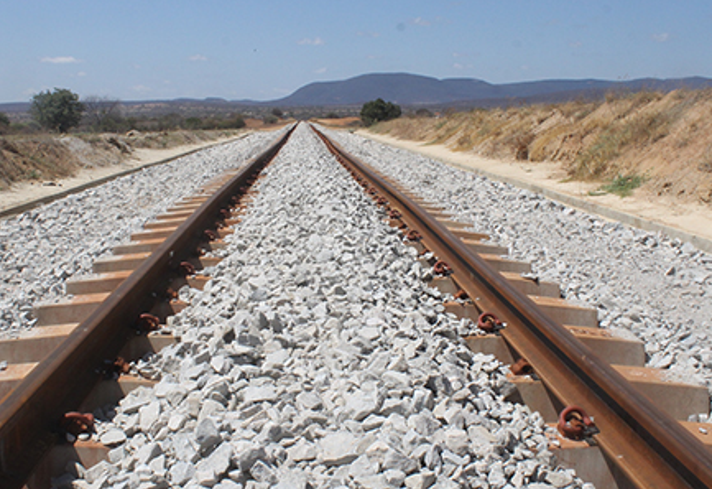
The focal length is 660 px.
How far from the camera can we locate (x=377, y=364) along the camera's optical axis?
3.34 m

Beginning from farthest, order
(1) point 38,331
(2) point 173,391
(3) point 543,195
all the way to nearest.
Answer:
(3) point 543,195 → (1) point 38,331 → (2) point 173,391

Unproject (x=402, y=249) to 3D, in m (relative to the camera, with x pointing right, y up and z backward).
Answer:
(0.43, -0.05, -6.19)

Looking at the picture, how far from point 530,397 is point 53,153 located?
17201mm

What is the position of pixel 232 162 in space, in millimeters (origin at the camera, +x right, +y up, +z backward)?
(-3642, 2422, -19329)

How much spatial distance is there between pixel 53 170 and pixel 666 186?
1381cm

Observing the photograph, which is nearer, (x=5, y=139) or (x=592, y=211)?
(x=592, y=211)

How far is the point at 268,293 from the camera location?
4507mm

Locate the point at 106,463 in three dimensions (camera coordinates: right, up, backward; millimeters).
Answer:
(-1032, -903, -2669)

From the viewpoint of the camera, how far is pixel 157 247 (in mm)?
5957

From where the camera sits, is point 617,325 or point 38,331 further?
point 617,325

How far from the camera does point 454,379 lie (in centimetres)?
327

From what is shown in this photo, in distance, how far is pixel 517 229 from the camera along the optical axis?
28.1ft

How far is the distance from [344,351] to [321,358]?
0.13m

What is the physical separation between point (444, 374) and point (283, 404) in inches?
33.0

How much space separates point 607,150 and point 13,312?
13.1m

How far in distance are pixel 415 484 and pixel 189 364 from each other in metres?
1.52

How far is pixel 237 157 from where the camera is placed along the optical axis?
71.3 ft

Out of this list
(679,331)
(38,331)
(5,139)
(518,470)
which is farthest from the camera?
(5,139)

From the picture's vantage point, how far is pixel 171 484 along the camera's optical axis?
2423 mm

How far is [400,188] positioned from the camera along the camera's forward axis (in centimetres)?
1200

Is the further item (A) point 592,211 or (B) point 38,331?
(A) point 592,211

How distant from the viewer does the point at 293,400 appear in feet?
10.0
